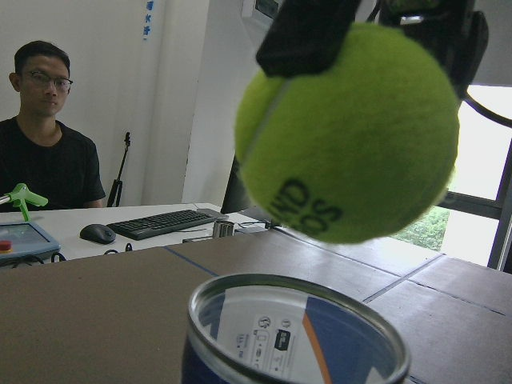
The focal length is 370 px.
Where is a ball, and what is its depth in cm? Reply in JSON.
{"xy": [346, 150], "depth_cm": 12.6}
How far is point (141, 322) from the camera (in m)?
0.497
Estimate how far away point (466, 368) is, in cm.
52.2
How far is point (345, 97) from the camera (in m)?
0.114
